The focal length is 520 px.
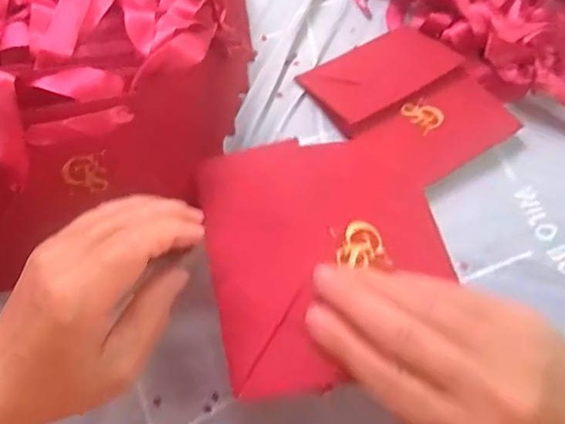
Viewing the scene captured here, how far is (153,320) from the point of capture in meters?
0.261

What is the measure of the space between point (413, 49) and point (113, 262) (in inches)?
15.32

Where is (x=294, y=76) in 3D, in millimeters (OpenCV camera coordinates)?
(10, -125, 479)

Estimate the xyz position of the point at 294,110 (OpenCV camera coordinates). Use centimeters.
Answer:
(0.9, -9.1, 46.3)

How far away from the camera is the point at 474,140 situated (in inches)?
19.21

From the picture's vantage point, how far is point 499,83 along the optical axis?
1.703ft

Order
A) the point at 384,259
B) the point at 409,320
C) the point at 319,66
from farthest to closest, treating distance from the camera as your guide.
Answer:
the point at 319,66
the point at 384,259
the point at 409,320

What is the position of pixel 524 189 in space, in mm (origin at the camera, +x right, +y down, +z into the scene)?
(192, -25, 492)

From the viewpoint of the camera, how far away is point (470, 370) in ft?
0.854

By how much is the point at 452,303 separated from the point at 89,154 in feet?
0.657

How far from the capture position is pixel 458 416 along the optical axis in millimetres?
264

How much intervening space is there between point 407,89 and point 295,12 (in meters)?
0.132

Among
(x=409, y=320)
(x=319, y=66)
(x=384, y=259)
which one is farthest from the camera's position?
(x=319, y=66)

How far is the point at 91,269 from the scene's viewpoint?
23.1 centimetres

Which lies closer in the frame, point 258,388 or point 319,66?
point 258,388

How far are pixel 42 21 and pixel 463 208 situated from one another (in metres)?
0.353

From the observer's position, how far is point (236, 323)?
303 millimetres

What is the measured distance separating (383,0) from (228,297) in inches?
15.39

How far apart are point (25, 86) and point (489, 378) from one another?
0.262 m

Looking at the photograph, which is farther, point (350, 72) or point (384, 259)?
point (350, 72)

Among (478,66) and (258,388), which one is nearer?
(258,388)

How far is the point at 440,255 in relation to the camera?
34.7 cm

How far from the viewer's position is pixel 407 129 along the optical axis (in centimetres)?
46.0
